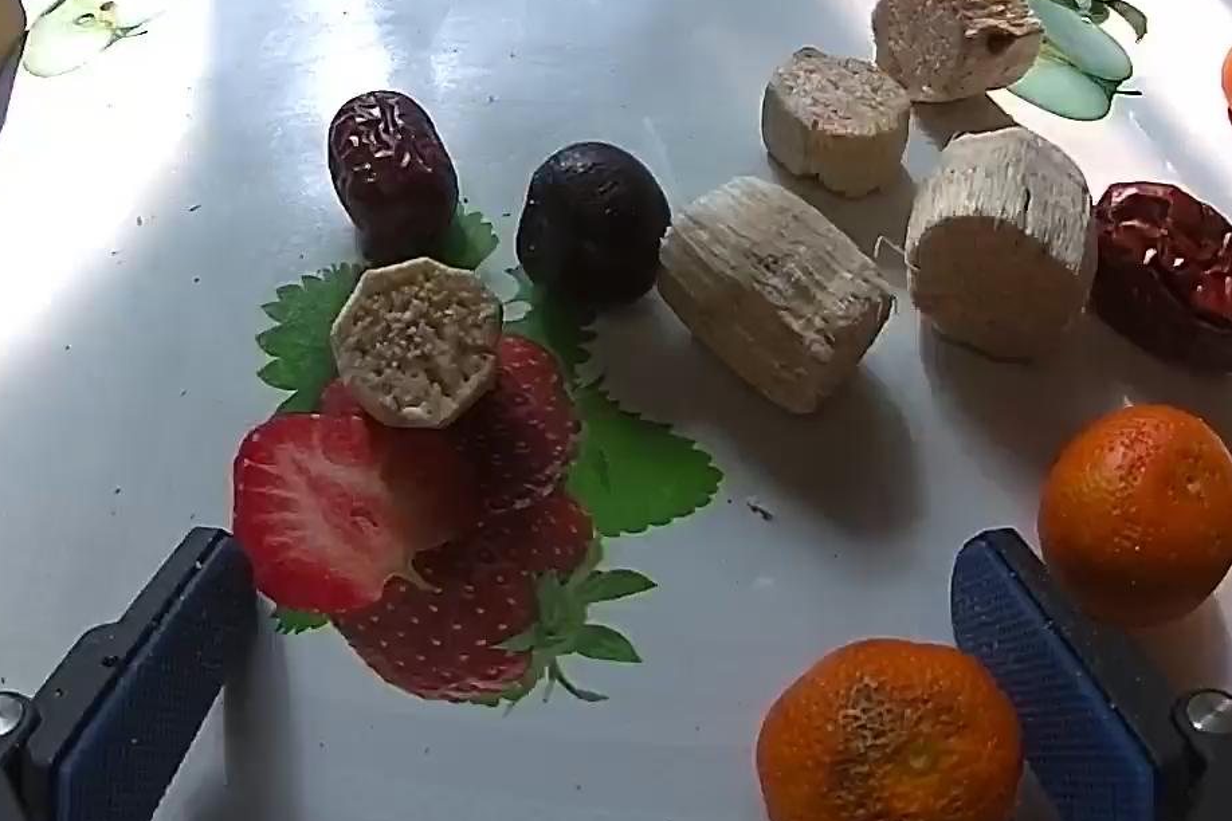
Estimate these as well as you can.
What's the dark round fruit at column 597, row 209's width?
2.2 cm
